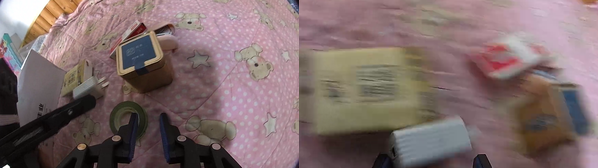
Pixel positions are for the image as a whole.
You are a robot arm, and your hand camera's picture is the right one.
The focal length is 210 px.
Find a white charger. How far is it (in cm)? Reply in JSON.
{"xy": [430, 147], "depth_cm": 11.3}
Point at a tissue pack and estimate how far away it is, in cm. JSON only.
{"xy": [361, 92], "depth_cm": 11.2}
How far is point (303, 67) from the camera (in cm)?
12.8
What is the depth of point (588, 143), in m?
0.203
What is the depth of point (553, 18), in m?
0.292
